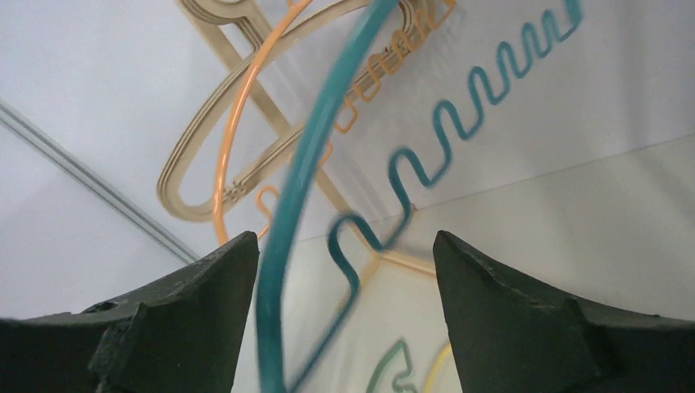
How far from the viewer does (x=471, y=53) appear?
535 mm

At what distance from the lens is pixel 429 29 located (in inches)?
19.44

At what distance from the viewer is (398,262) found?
667 mm

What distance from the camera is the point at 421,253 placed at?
2.233 feet

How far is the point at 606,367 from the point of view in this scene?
0.06 meters

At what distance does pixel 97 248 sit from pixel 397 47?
2.724 ft

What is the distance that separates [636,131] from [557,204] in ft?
0.57

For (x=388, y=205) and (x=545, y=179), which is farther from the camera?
(x=388, y=205)

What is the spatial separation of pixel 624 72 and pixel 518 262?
1.071 ft

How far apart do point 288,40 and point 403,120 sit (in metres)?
0.28

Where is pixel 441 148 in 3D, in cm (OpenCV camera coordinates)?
(16.9, -9.0, 65.9)

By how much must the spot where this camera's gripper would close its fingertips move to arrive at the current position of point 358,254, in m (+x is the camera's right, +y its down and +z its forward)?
(0.019, 0.108, 0.616)

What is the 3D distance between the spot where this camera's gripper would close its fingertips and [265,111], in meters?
0.40

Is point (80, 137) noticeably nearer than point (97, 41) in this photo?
No

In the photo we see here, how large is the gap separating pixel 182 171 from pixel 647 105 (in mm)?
686

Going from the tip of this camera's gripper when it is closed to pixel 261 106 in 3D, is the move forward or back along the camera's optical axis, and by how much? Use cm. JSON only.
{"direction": "forward", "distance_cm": 35.5}

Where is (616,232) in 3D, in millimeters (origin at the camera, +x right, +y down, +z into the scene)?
(394, 52, 518)

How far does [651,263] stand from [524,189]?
233 mm

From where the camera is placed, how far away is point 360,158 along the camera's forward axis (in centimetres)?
69.9

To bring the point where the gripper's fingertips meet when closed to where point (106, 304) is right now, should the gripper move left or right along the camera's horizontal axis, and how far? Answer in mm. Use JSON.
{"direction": "left", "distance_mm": 52}

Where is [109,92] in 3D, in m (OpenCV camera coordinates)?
(-0.451, -0.194, 0.654)

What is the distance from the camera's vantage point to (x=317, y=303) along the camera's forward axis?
2.388 feet

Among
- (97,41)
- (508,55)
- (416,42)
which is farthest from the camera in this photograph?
(97,41)

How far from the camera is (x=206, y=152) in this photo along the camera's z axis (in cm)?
74.1

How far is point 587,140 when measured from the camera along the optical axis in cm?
60.4

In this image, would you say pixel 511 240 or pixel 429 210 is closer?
pixel 511 240

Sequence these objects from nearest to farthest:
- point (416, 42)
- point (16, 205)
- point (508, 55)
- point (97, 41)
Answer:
1. point (416, 42)
2. point (508, 55)
3. point (97, 41)
4. point (16, 205)
